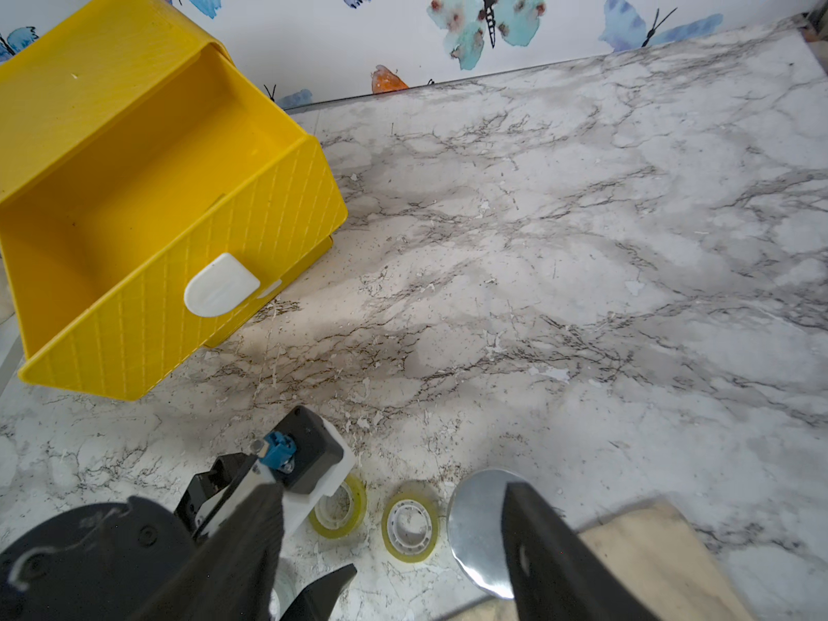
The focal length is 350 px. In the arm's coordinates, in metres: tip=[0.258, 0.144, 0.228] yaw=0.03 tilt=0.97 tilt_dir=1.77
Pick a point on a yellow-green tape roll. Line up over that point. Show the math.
Yellow-green tape roll: pixel (340, 509)
Spot straight below the gripper: (449, 507)
Error right in the image ≈ -0.094 m
Error up in the image ≈ -0.003 m
Image right, in the arm's axes = (cos(yaw), sin(yaw)) = (cos(0.03), sin(0.03)) = (1.000, 0.030)
Image up, in the arm's axes = (-sin(yaw), cos(yaw)) = (-0.030, 1.000)
Move = error right × image right + error up × image up = -0.094 × (1.000, 0.030) + (-0.003) × (-0.030, 1.000) = (-0.094, -0.006) m
Target = tip + move = (0.258, 0.144) + (-0.094, -0.006) = (0.164, 0.138) m
Distance to move = √((-0.094)² + (-0.006)²) = 0.094 m
Lined up already (within 0.02 m)? 0.094 ≥ 0.02, so no
